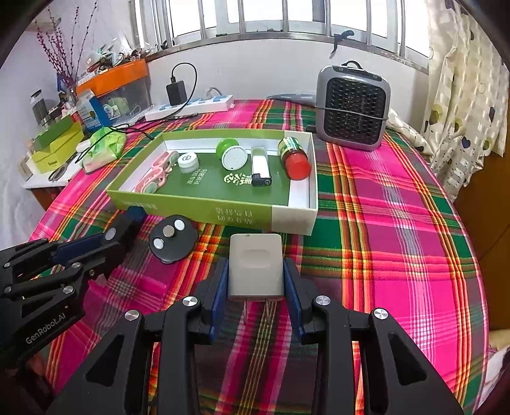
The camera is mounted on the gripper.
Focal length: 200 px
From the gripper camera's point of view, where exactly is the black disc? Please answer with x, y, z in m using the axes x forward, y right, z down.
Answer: (0.164, -0.072, 0.022)
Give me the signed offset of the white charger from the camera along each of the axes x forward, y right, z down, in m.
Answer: (0.109, 0.002, 0.030)
